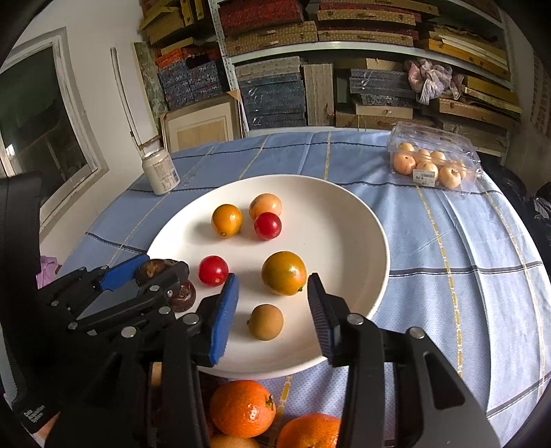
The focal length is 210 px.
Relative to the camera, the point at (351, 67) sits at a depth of 878 millimeters.
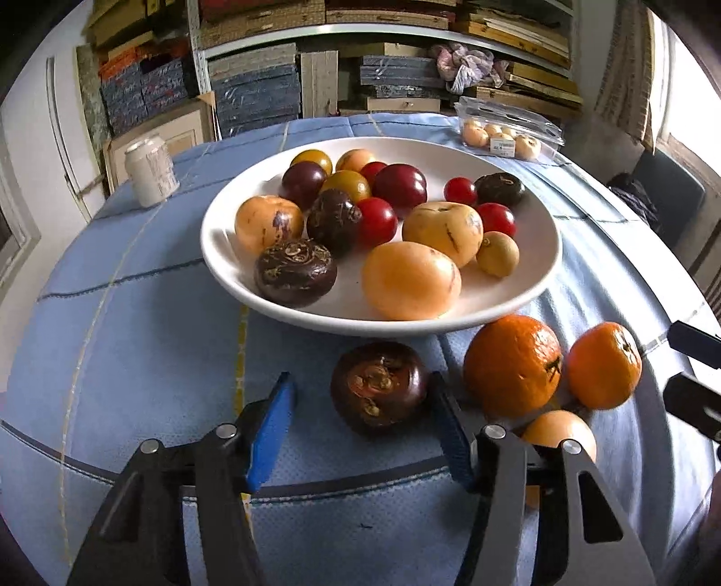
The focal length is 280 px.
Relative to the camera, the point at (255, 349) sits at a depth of 140 millimeters.
